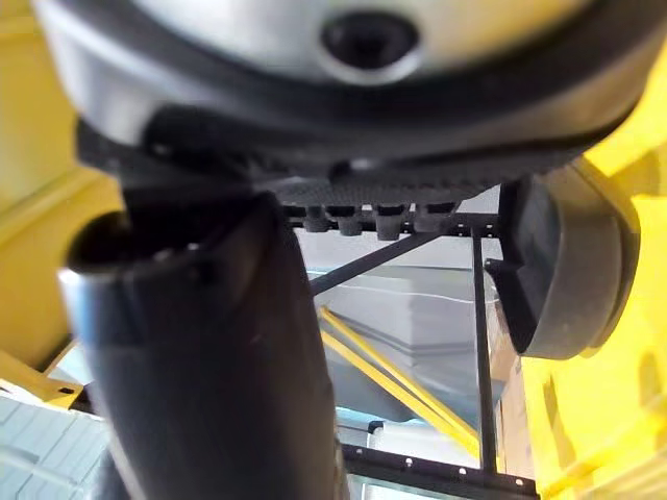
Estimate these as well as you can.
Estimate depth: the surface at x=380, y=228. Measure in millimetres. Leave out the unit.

143

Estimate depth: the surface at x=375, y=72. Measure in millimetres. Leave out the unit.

49

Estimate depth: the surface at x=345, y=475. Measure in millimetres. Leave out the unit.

91

